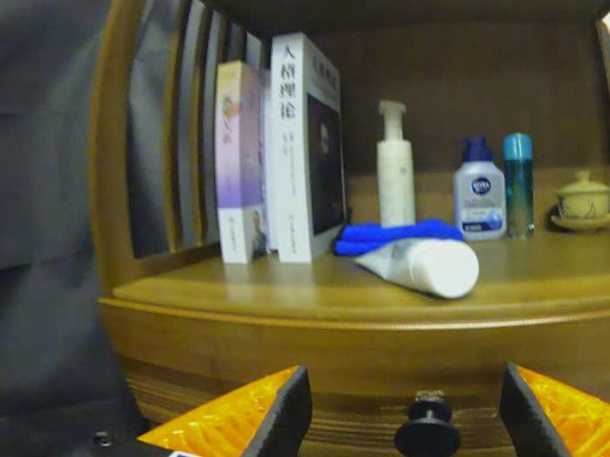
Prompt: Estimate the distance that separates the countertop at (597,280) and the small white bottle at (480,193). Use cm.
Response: 21.7 cm

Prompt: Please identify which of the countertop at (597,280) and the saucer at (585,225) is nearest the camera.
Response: the countertop

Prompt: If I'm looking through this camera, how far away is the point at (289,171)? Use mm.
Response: 389 mm

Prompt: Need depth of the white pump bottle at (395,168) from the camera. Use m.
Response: 0.448 m

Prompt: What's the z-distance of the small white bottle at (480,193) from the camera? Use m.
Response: 0.409 m

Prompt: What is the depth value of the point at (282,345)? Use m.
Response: 0.246 m

